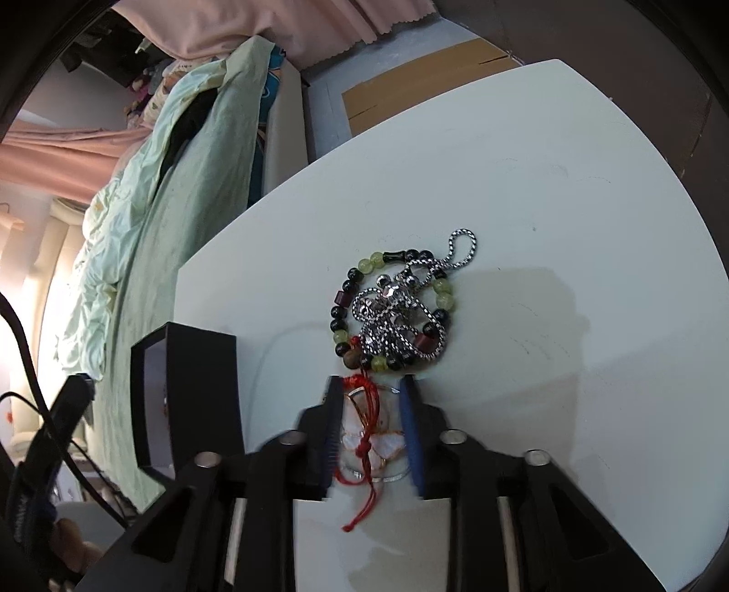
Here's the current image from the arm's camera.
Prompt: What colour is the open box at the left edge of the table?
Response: Black

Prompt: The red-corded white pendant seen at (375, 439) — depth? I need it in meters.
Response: Roughly 0.127 m.

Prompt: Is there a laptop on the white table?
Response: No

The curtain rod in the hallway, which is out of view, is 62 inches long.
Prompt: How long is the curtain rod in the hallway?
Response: The curtain rod in the hallway is 62 inches long.

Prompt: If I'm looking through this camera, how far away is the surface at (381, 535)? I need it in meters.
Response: Roughly 0.114 m.

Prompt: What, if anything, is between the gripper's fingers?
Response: A red cord with a pale pendant

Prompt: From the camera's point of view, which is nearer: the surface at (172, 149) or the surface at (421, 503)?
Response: The surface at (421, 503).

